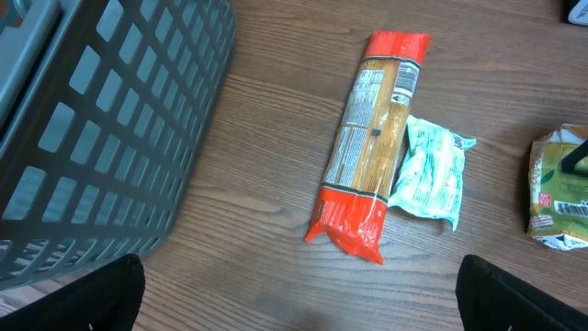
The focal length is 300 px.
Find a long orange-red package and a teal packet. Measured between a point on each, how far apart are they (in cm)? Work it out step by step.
Long orange-red package: pixel (354, 194), depth ≈ 33.3 cm
Teal packet: pixel (429, 184), depth ≈ 33.7 cm
Difference in the image plane ≈ 8.7 cm
Depth difference = 33.7 − 33.3 = 0.4 cm
Total distance = √(difference in the image plane² + depth difference²) = √(8.7² + 0.4²) = 8.7 cm
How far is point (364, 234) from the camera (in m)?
0.32
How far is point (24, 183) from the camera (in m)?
0.14
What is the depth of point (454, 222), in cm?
32.7
